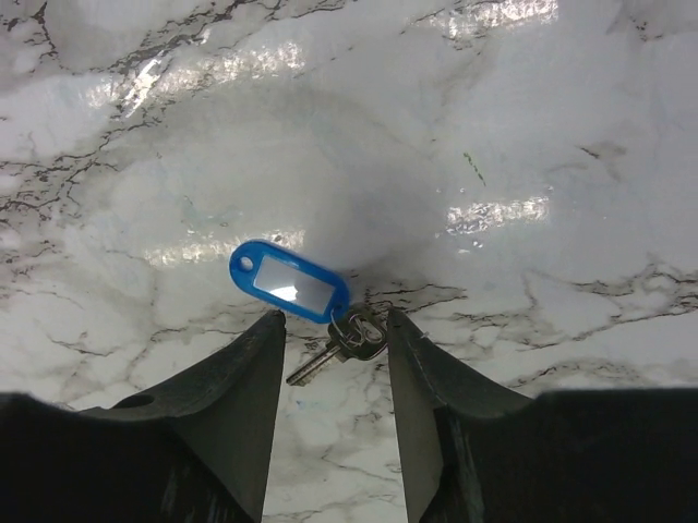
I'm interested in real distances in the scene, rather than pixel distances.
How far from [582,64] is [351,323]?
0.12 meters

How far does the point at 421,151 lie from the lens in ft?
0.48

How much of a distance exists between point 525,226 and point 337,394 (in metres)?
0.11

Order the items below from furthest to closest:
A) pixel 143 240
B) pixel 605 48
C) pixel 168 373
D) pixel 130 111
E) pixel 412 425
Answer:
pixel 168 373 → pixel 143 240 → pixel 130 111 → pixel 605 48 → pixel 412 425

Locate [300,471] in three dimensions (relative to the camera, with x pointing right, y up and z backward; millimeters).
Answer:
(-26, -105, -215)

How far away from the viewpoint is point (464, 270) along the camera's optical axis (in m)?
0.16

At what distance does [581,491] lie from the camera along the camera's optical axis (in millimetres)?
30

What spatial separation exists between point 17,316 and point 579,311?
24.0 cm

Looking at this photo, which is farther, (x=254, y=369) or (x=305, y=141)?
(x=305, y=141)

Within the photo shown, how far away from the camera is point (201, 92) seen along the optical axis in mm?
144

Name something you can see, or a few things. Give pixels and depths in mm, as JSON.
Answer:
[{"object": "blue-tagged key", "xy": [289, 281], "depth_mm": 168}]

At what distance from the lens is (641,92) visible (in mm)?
132

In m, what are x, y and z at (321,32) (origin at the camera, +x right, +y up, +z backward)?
(-0.010, 0.073, -0.134)

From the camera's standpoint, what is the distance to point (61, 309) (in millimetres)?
187

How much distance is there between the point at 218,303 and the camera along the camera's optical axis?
0.584ft

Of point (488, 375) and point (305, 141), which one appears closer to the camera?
point (305, 141)

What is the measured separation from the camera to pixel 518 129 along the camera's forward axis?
0.14 meters

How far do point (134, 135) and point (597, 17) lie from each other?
6.11 inches
